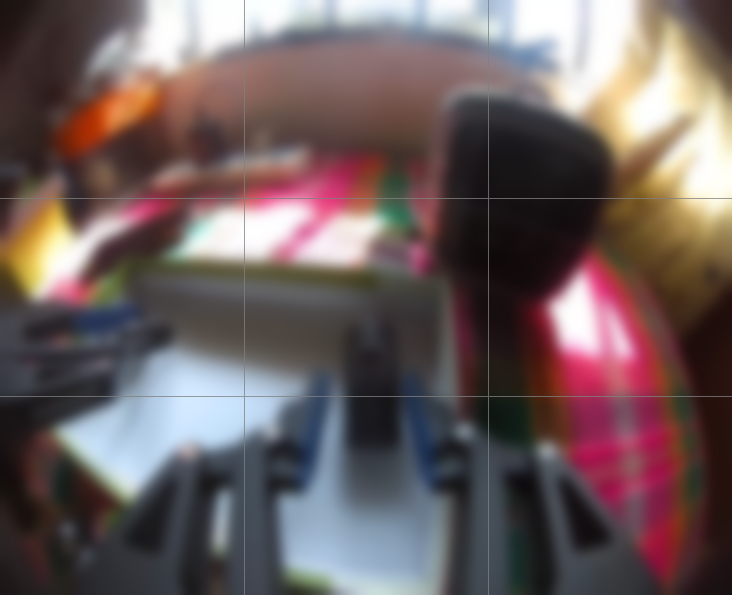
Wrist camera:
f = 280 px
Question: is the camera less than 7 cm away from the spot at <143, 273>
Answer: No.

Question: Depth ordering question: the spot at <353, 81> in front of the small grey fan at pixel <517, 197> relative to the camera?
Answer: No.

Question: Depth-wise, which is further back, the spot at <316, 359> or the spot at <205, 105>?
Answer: The spot at <205, 105>.

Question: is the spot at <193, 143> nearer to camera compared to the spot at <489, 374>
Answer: No.

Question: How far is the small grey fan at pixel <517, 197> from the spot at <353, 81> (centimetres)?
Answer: 37.2 cm.

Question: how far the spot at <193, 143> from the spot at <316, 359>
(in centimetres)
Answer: 36.2 cm.

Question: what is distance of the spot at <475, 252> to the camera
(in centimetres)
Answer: 16.3 cm.

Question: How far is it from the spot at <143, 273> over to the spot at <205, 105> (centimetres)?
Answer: 42.9 cm.

